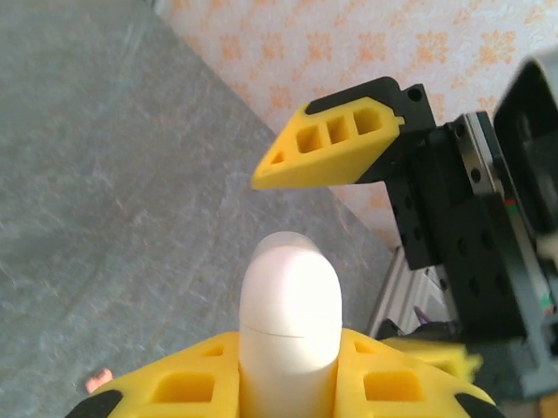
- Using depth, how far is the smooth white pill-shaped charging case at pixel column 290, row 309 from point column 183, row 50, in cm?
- Measured in 3D, the distance from the smooth white pill-shaped charging case at pixel column 290, row 309 to point column 183, row 50 is 72.3 centimetres.
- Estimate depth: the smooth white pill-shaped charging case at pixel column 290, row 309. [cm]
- Measured from the camera, the smooth white pill-shaped charging case at pixel column 290, row 309 is 6.8 centimetres away.
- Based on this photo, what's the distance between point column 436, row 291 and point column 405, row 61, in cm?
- The segment joining point column 436, row 291 and point column 405, row 61 has a length of 44.2 centimetres.
